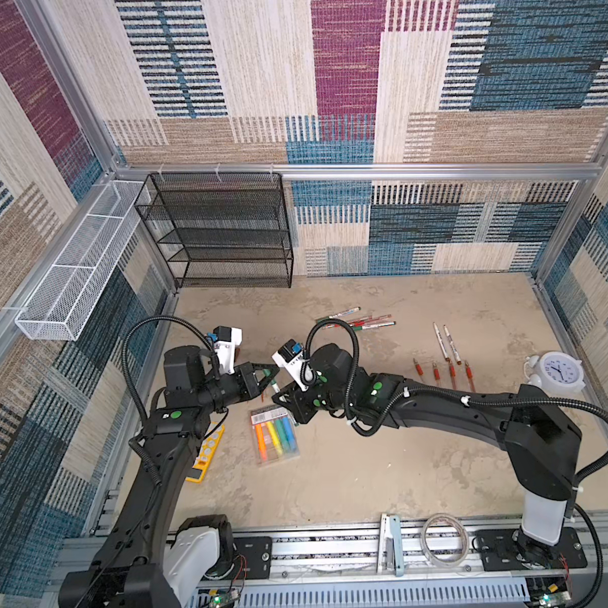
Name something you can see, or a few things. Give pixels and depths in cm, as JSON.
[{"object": "metal bracket on rail", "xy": [389, 554], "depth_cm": 73.4}, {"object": "black wire mesh shelf", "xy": [212, 230], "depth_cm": 111.3}, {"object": "white wire mesh basket", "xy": [61, 305], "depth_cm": 71.9}, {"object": "coiled clear cable", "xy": [449, 516], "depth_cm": 77.9}]
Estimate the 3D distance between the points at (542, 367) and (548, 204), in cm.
45.5
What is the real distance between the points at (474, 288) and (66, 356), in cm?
108.0
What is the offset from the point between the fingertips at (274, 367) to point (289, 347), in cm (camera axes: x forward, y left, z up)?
-9.0, -4.4, 4.9
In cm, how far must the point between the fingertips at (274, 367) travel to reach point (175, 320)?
21.5
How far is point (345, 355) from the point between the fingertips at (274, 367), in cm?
22.1
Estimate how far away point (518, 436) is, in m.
0.458
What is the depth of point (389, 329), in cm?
110.2
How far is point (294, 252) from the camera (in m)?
1.165
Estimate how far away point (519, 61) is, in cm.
78.6
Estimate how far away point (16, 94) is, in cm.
67.7
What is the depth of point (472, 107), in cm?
86.0
